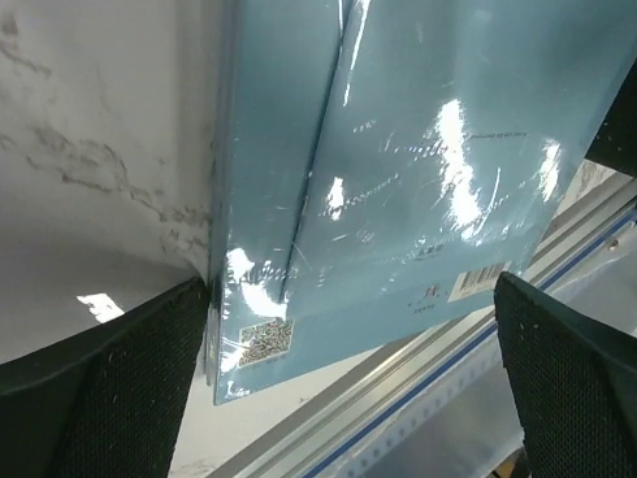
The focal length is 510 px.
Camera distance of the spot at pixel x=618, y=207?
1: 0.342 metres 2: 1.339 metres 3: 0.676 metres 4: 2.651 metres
1
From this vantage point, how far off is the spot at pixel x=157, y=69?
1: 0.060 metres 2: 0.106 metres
2
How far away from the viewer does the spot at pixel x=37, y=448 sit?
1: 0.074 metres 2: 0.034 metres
1
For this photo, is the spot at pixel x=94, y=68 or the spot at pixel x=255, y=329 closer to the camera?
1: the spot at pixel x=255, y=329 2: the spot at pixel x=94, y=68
2
